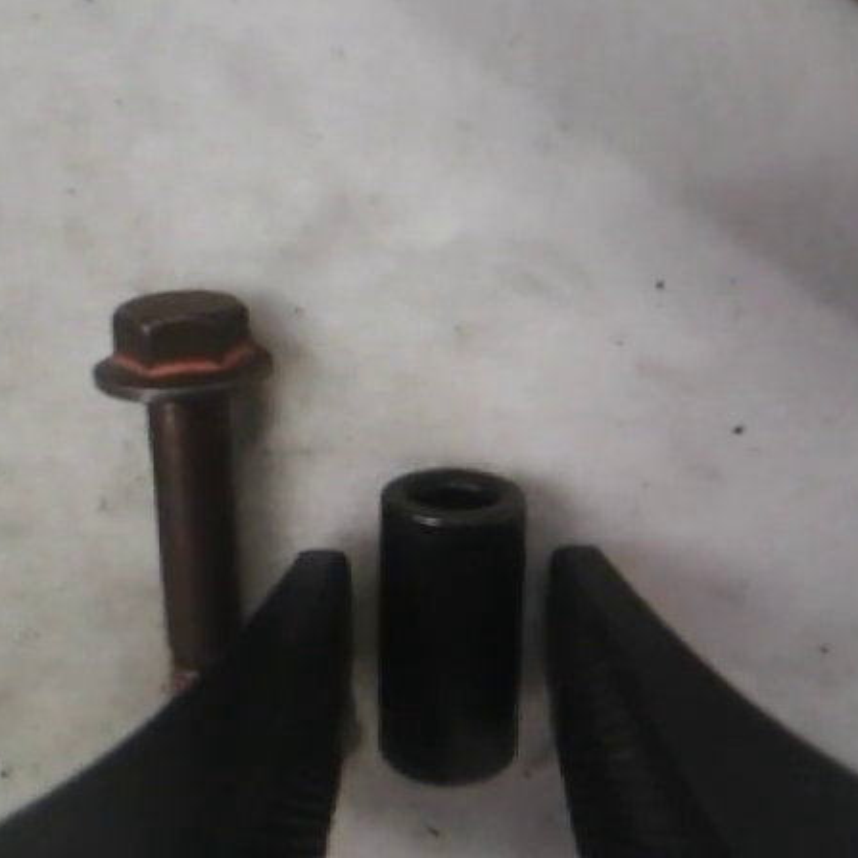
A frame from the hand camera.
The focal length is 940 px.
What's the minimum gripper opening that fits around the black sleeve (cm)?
1.8 cm
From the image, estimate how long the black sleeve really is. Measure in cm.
3.8 cm
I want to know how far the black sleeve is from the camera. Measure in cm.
11.1 cm
